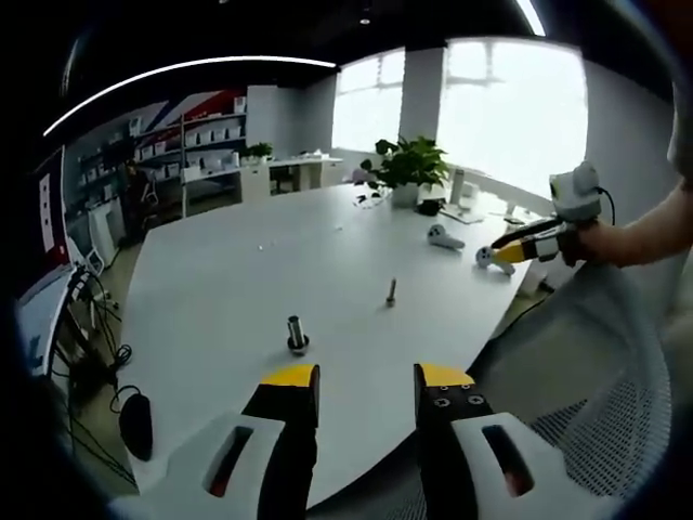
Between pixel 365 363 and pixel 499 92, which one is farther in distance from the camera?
pixel 499 92

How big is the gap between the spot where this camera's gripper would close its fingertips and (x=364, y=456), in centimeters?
18.9

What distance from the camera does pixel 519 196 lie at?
212.4 cm

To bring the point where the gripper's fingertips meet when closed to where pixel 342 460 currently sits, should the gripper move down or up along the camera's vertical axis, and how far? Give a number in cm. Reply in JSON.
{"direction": "down", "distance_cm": 17.6}

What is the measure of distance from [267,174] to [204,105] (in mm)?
3816

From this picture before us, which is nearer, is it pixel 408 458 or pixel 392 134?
pixel 408 458

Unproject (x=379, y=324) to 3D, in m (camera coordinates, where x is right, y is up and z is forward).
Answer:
(0.027, -0.107, 0.401)

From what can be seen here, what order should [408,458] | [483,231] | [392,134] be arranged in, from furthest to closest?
[392,134] → [483,231] → [408,458]

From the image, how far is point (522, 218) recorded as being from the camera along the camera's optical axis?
1.249 m

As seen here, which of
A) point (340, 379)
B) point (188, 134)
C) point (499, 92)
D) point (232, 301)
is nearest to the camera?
point (340, 379)

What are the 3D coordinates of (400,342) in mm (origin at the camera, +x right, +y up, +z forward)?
(59, -130, 366)

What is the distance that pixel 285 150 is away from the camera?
5.381 m

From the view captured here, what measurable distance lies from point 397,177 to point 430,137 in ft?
7.230

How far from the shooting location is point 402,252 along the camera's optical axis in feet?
2.131

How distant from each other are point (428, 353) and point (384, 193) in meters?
1.074

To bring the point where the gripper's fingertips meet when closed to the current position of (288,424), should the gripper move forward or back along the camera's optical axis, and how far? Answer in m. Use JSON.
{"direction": "back", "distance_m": 0.064}

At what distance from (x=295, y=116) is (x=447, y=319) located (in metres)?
6.583

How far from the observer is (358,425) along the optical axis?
23.7 cm

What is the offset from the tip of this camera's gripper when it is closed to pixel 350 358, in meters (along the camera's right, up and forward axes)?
(-0.019, -0.093, 0.208)

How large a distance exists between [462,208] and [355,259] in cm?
86.9

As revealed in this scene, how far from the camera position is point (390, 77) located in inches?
115.08

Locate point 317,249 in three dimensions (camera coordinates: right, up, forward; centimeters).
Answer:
(-13.0, 4.1, 63.5)

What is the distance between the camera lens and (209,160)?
4.187 meters

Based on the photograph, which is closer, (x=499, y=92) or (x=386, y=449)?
(x=386, y=449)

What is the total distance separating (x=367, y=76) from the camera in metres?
3.233

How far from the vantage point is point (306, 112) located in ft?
15.726

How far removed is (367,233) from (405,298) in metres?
0.342
